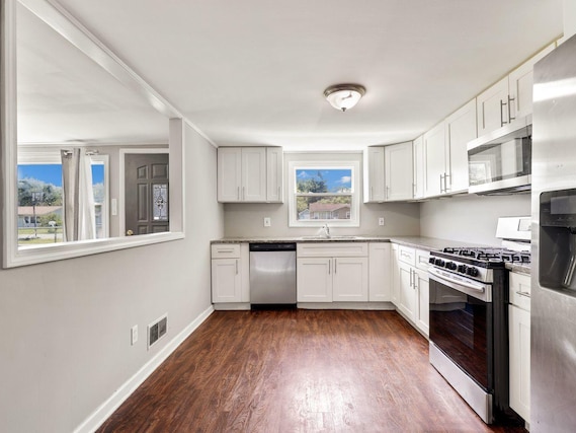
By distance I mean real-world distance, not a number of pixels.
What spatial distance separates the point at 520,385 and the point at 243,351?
197 cm

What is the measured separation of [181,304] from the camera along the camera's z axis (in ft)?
10.0

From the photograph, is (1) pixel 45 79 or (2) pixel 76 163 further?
(2) pixel 76 163

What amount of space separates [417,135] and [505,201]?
4.56 ft

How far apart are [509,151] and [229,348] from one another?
8.51 ft

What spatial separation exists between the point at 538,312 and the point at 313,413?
132cm

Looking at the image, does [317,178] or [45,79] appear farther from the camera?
[317,178]

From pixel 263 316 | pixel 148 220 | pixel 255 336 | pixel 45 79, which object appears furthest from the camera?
pixel 148 220

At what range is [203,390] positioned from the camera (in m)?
2.15

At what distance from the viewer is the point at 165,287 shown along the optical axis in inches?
107

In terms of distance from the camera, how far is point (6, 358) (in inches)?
49.6

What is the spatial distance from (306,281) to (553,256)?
9.80ft

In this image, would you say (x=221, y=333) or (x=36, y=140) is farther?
(x=36, y=140)

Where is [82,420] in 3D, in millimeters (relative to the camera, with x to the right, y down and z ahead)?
(-1087, 1077, 1701)

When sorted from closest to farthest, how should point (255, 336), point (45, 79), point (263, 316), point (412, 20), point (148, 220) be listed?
point (412, 20) → point (45, 79) → point (255, 336) → point (263, 316) → point (148, 220)

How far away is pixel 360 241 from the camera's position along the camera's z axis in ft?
12.9

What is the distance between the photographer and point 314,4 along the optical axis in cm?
148

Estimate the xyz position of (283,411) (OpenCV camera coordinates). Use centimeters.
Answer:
(-2, 116, 192)

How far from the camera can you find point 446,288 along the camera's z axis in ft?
7.40

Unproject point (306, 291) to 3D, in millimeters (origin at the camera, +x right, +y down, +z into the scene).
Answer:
(227, 932, 3979)

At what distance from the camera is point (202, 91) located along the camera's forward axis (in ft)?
8.17

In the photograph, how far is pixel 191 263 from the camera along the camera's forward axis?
3.34m

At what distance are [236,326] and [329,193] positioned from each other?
229cm
